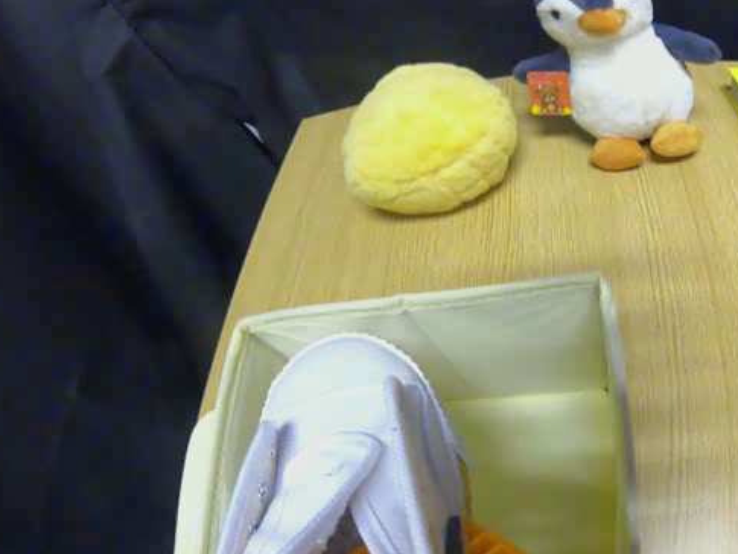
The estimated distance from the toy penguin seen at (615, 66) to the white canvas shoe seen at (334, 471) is 40 centimetres.
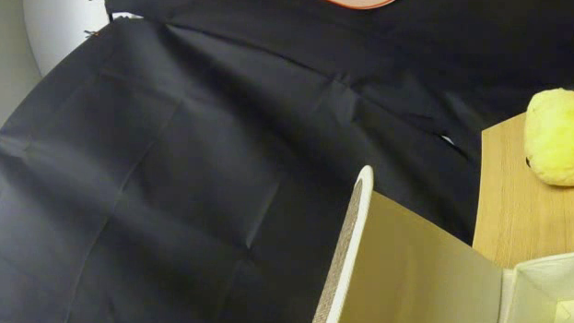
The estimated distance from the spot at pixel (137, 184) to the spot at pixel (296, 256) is 46 centimetres.
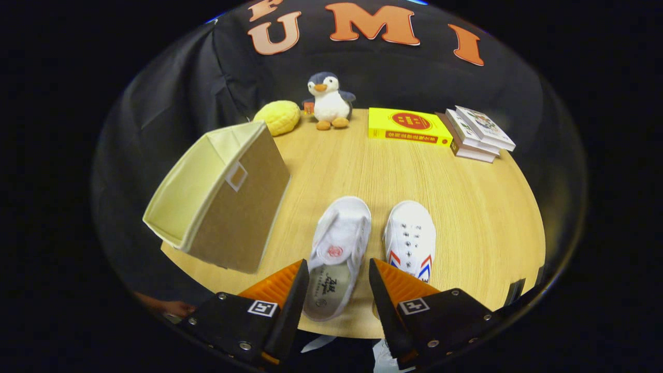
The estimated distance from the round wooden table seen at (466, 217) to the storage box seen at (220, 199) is 43 centimetres.
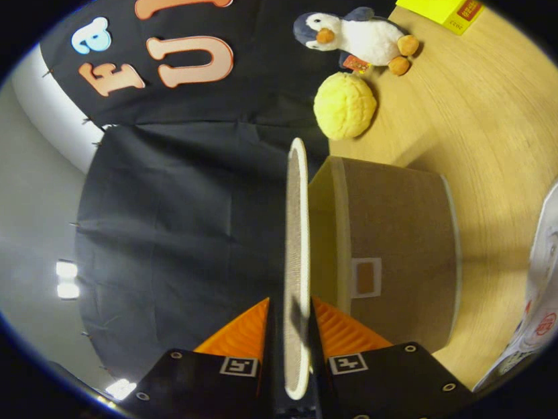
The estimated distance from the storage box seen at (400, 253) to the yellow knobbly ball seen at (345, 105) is 33 centimetres.
